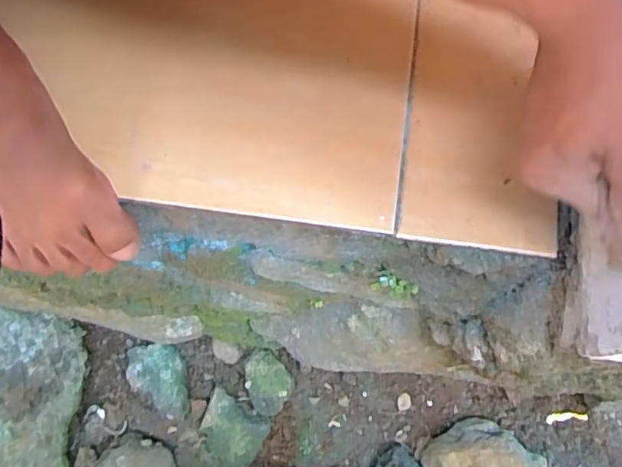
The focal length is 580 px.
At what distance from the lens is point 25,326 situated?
0.738 meters

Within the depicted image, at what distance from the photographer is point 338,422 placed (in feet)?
2.514

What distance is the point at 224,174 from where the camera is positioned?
407mm

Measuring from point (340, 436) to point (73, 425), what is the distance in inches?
13.72

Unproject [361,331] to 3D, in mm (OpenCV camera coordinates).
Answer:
(52, 101, 594)

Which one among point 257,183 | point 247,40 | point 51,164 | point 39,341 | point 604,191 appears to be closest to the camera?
point 604,191

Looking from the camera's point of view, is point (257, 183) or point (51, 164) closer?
point (51, 164)

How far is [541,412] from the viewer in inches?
30.05

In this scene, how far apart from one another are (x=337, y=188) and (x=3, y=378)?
1.795 feet

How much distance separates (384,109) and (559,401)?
1.800 feet

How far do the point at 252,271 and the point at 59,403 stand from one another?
1.302 feet

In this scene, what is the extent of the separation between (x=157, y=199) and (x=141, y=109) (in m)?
0.070

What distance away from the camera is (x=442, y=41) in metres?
0.438

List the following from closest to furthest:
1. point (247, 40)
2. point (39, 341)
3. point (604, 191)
point (604, 191) < point (247, 40) < point (39, 341)

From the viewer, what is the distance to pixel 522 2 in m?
0.246

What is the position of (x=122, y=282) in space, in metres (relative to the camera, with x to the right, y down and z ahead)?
(-0.175, 0.046, 0.547)

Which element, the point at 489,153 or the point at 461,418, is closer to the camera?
the point at 489,153

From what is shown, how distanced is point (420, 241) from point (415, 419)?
1.438 feet

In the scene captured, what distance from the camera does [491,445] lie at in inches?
27.23

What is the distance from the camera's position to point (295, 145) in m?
0.411

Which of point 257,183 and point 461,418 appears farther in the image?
point 461,418

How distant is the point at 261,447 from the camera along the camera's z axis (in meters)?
0.768

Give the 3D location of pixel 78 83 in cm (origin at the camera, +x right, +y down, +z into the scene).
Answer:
(-16.5, -10.6, 41.8)
